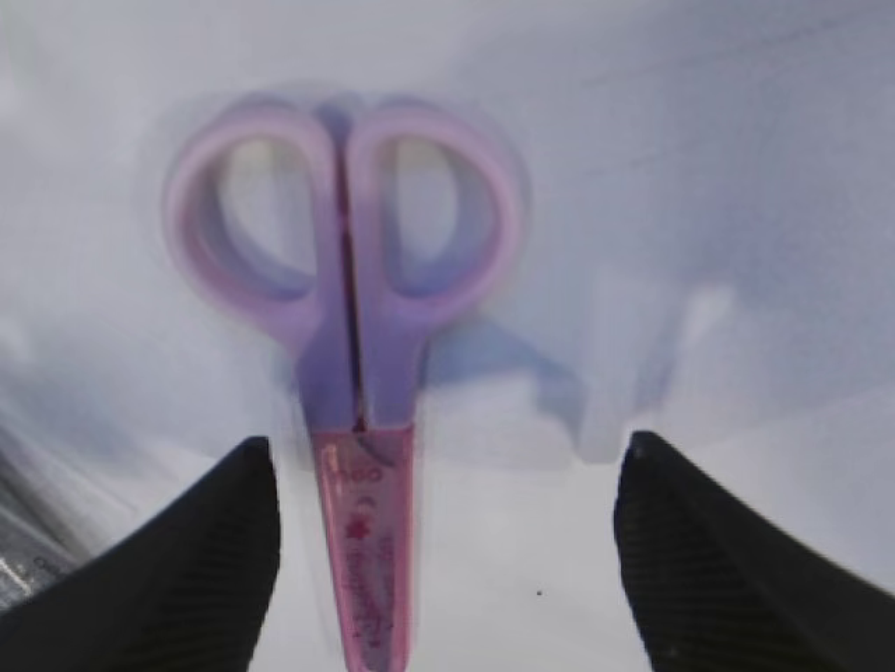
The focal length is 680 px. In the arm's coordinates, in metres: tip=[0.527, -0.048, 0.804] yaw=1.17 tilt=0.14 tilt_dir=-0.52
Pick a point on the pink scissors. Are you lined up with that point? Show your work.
Pink scissors: pixel (353, 364)
Going straight down, the gripper lands at: (444, 424)
Gap right in the image ≈ -0.016 m
Gap up in the image ≈ 0.017 m
Image right, in the arm's axes = (cos(yaw), sin(yaw)) = (cos(1.17), sin(1.17)) = (0.390, 0.921)
Image up, in the arm's axes = (-sin(yaw), cos(yaw)) = (-0.921, 0.390)
Move = gap right · image right + gap up · image up = -0.016 · (0.390, 0.921) + 0.017 · (-0.921, 0.390) = (-0.022, -0.008) m
Target = tip + move = (0.527, -0.048) + (-0.022, -0.008) = (0.505, -0.056) m
Length of the move = √((-0.022)² + (-0.008)²) = 0.023 m
Lined up (within 0.02 m)? 0.023 ≥ 0.02, so no
